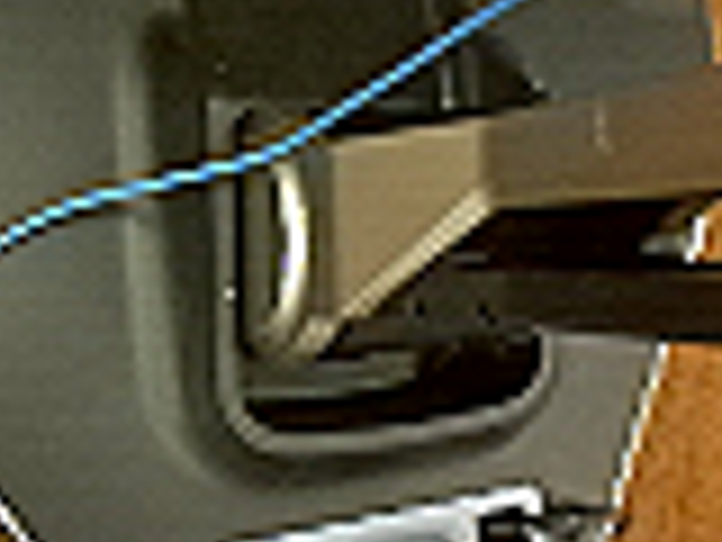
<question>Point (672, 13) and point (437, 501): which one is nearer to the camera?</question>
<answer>Point (437, 501)</answer>
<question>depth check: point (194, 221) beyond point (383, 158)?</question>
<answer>Yes</answer>
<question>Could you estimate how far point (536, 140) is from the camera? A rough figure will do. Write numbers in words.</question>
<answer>Twenty-six centimetres</answer>
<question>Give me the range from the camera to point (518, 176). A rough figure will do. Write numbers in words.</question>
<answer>Twenty-seven centimetres</answer>
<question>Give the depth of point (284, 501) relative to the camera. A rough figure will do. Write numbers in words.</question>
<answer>Forty-two centimetres</answer>
